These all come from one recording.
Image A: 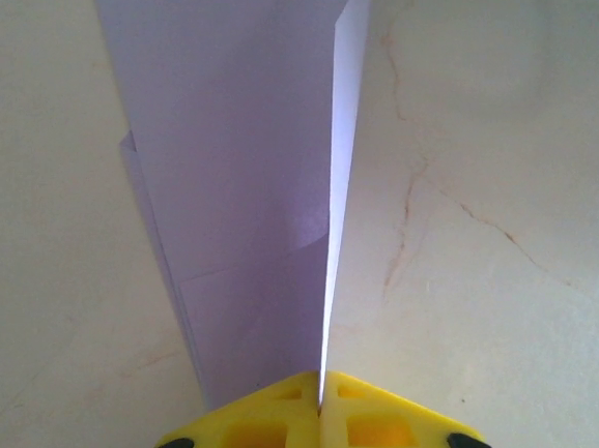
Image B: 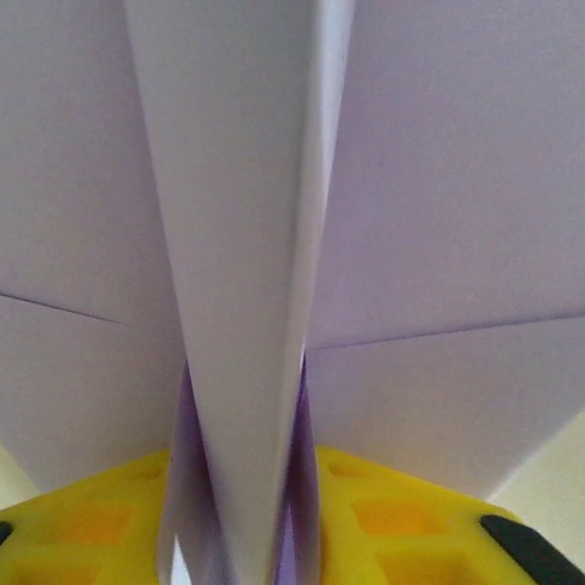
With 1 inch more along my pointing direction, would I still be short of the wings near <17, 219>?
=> No
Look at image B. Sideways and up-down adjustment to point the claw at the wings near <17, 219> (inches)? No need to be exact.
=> Left by 2 inches and up by 2 inches
